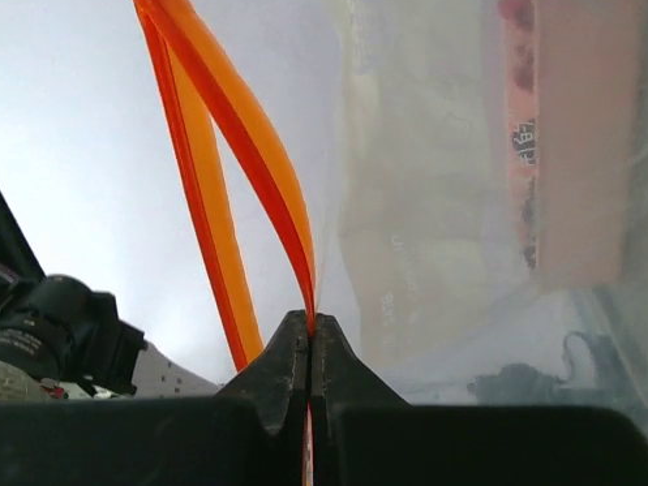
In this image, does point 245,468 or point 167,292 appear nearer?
point 245,468

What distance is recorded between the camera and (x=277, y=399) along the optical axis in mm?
81

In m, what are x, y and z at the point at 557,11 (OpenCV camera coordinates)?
(0.186, -0.185, 0.412)

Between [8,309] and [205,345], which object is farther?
[205,345]

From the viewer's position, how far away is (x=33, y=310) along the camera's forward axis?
36.5 centimetres

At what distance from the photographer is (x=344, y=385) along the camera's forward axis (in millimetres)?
89

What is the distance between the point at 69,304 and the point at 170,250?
0.352m

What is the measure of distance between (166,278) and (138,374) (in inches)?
11.58

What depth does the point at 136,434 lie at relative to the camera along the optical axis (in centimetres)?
3.3

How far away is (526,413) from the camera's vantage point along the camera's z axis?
0.034m

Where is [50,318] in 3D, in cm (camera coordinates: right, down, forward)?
(-19.8, 5.5, 36.5)

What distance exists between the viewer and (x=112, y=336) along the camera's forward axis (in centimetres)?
44.3

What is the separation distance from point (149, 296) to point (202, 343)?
0.350 feet

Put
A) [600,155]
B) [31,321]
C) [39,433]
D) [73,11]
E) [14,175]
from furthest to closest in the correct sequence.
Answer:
[14,175] → [73,11] → [600,155] → [31,321] → [39,433]

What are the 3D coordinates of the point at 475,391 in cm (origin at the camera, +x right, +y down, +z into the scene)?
(16.5, 16.2, 54.8)

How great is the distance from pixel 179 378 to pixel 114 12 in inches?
18.22

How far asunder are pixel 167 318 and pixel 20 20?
44.7 centimetres

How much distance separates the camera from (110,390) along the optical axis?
433 millimetres

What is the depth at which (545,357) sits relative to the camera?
54.1 cm

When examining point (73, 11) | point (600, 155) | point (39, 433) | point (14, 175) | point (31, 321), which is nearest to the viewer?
point (39, 433)

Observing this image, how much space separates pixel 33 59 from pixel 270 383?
0.755 metres

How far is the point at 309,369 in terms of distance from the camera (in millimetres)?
101

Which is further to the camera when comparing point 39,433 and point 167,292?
point 167,292
